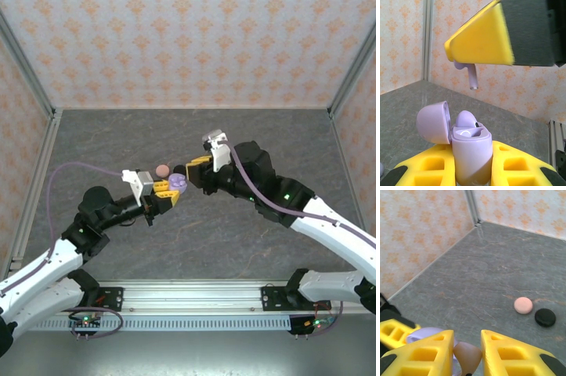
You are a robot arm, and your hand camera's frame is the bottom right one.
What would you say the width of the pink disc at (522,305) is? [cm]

5.0 cm.

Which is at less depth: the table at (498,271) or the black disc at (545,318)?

The black disc.

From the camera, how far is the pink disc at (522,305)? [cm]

43.6 cm.

